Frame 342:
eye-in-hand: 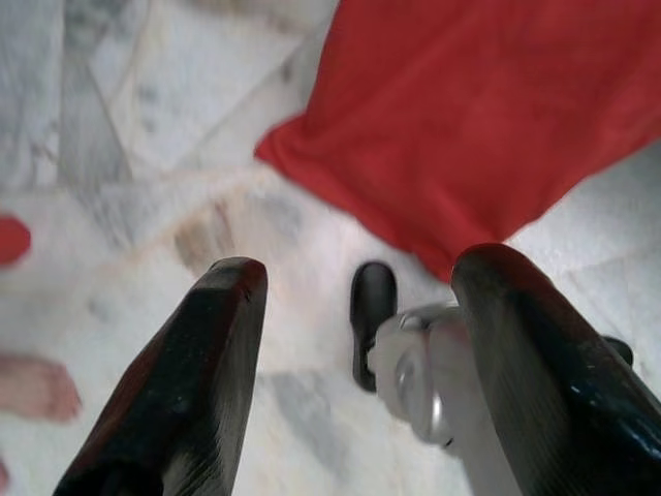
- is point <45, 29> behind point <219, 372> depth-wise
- Yes.
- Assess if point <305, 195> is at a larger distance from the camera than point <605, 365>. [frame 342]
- Yes.
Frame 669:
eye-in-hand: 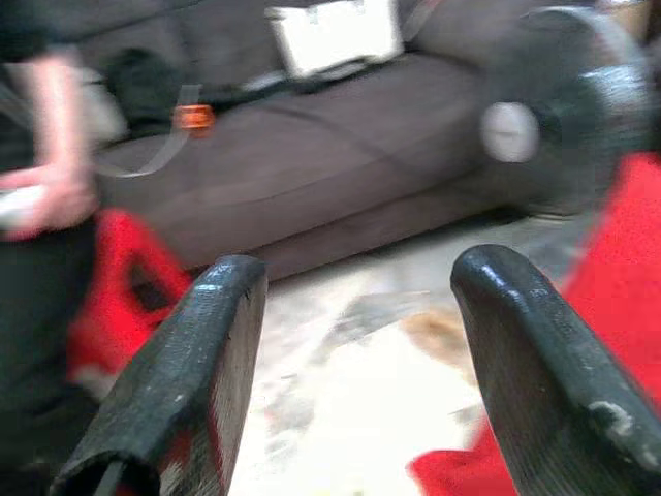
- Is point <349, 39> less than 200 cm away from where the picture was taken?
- Yes.
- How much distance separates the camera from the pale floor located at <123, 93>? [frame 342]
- Approximately 62.8 cm.
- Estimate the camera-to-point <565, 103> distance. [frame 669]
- 61.8 cm from the camera.
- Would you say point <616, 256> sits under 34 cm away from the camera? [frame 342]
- No.
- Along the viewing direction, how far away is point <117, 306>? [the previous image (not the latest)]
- Around 63.6 cm.
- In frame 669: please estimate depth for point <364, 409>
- 78.9 cm or so.
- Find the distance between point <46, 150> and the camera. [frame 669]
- Around 63.7 cm.
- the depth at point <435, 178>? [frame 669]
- Roughly 91.6 cm.
